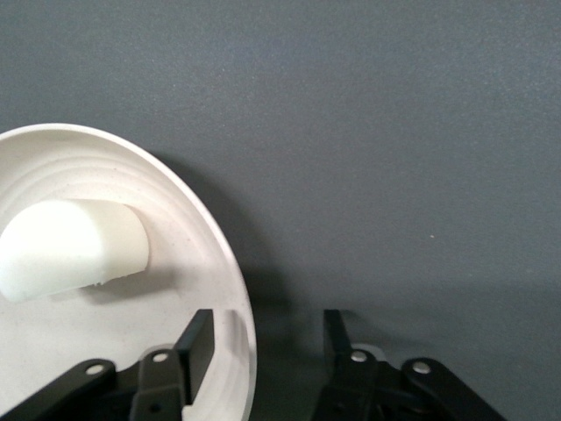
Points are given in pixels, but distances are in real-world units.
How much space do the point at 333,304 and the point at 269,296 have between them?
31mm

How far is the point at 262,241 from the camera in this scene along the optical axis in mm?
163

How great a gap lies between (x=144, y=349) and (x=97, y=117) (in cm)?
12.3

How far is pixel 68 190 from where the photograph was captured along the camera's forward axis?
0.576 ft

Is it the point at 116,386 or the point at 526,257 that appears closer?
the point at 116,386

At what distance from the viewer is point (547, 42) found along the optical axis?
13.4 centimetres

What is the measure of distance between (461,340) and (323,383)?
6.6 cm

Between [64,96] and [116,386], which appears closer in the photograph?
[116,386]

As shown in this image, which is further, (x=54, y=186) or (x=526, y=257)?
(x=54, y=186)

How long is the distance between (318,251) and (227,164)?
60 millimetres

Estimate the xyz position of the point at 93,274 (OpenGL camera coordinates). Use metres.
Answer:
(-0.079, -0.026, -0.140)

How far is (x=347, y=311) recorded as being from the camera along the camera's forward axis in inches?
6.19

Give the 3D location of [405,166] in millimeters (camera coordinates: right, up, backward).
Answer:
(54, 20, -148)

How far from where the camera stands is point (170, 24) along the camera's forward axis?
0.165 meters

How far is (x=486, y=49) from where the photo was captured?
0.138m

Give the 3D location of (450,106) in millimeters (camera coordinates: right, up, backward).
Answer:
(71, 45, -143)

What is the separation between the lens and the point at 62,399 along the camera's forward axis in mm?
96

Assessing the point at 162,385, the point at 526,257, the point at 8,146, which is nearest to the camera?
the point at 162,385

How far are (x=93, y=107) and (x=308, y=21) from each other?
0.386 feet

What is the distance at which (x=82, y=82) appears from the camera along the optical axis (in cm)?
17.7

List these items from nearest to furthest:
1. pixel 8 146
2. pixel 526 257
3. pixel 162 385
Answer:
pixel 162 385 < pixel 526 257 < pixel 8 146

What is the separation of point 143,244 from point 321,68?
11.6 cm

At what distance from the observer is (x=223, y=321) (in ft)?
0.517
